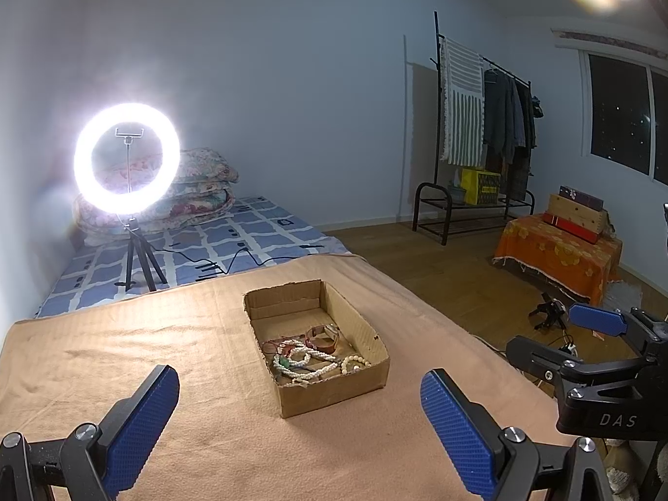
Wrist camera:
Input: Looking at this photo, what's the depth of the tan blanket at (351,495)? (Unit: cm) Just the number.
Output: 27.8
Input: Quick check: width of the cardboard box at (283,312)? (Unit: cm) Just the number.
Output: 18.2
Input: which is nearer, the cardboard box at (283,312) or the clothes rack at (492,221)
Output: cardboard box
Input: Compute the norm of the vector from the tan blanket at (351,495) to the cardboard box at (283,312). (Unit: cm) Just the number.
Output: 38.7
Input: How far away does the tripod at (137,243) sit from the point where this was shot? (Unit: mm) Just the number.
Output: 671
